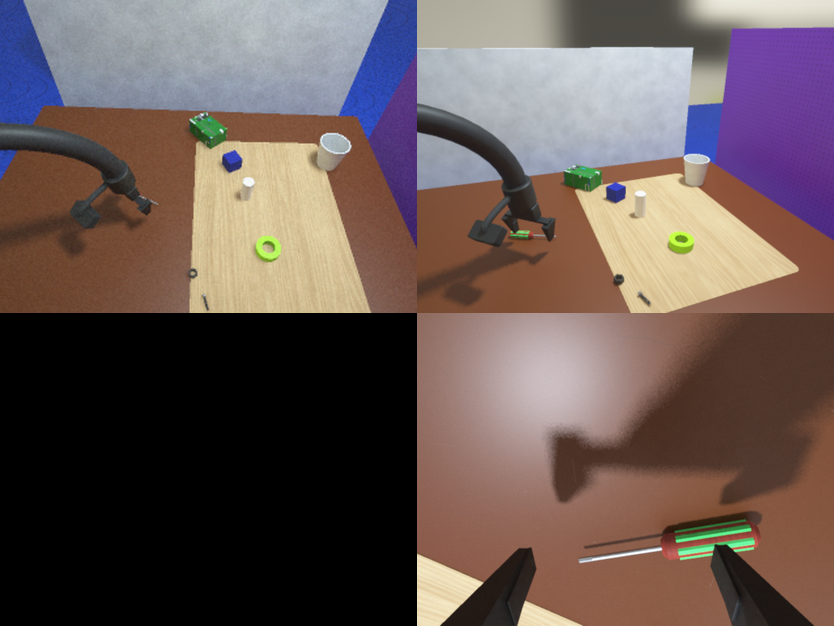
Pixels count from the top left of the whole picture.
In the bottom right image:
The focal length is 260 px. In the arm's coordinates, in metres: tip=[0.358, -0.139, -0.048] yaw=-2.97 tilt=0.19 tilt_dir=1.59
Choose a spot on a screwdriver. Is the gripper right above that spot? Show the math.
Screwdriver: at (697, 541)
Spot straight below the gripper: (624, 507)
Error right in the image ~ 0.045 m
Error up in the image ~ -0.016 m
Image right, in the arm's axes = (cos(yaw), sin(yaw)) = (cos(-2.97), sin(-2.97)) = (-0.985, -0.171)
Image up, in the arm's axes = (-sin(yaw), cos(yaw)) = (0.171, -0.985)
Move = error right * image right + error up * image up = 0.045 * (-0.985, -0.171) + (-0.016) * (0.171, -0.985) = (-0.047, 0.008) m
Goal = tip + move = (0.358, -0.139) + (-0.047, 0.008) = (0.311, -0.131) m
Distance to move = sqrt((-0.047)**2 + 0.008**2) = 0.048 m
Lined up (within 0.02 m)? 0.048 >= 0.02, so no
